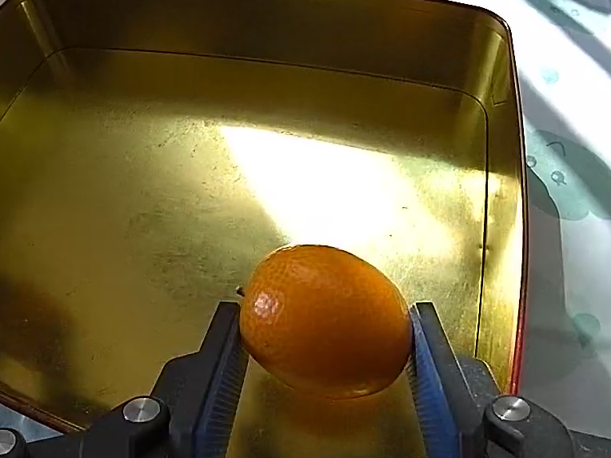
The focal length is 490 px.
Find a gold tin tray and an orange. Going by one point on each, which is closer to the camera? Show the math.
Gold tin tray: at (130, 136), depth ≈ 20.6 cm
Orange: at (321, 320), depth ≈ 10.0 cm
Depths: 10.0 < 20.6
Closer to the camera: orange
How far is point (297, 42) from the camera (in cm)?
21.4
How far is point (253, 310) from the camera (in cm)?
10.6
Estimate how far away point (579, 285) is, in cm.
16.5
